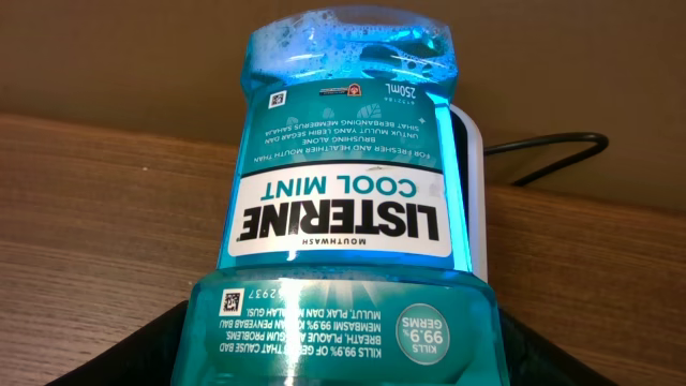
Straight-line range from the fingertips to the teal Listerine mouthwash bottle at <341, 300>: 1.4 in.
